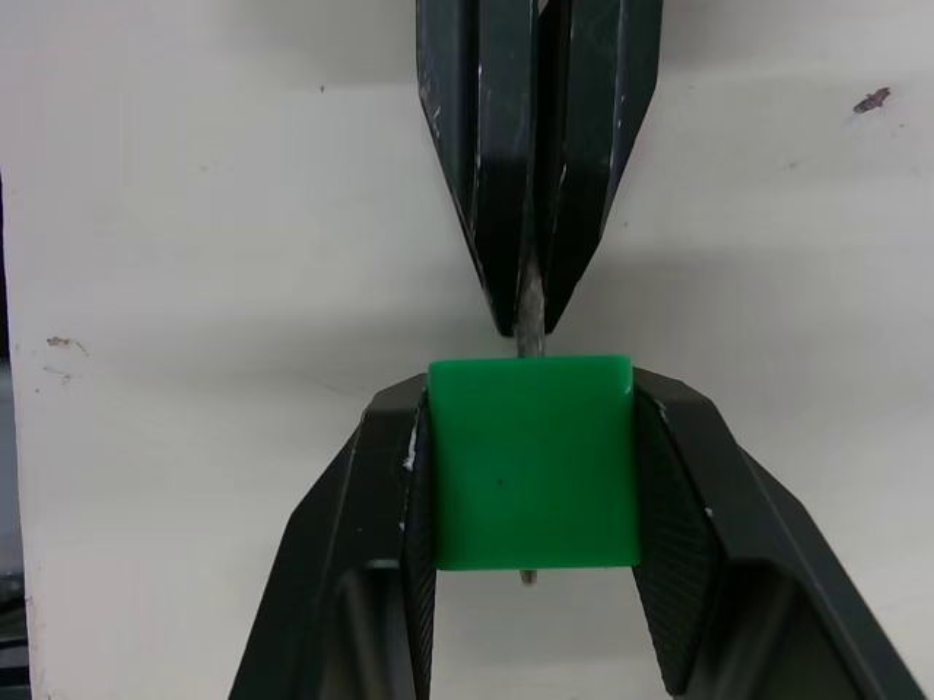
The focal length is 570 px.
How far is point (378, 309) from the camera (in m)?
0.101
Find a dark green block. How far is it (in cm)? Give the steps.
Location: (530, 433)
Edge pixels: (529, 359), (538, 568)
Apparent size = √((538 − 529)² + (568 − 359)²) = 209 px
Real size ≈ 2.9 cm
Distance = focal length × real size / apparent size = 570 × 2.9 / 209 = 7.9 cm
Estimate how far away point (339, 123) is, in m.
0.100
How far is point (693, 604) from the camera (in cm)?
6.2
